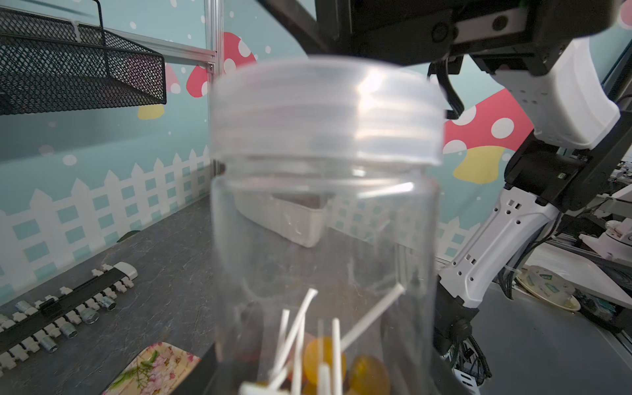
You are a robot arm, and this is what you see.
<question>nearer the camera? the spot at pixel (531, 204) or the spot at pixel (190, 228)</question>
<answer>The spot at pixel (531, 204).</answer>
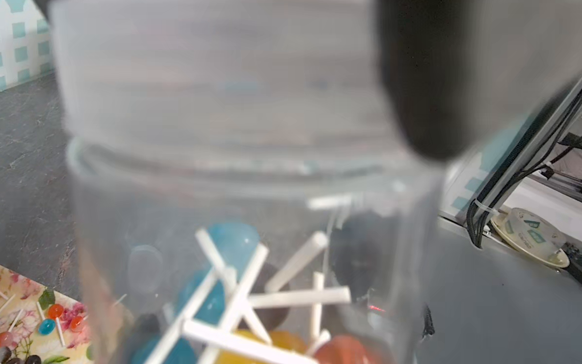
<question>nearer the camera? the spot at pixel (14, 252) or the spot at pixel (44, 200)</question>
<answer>The spot at pixel (14, 252).</answer>
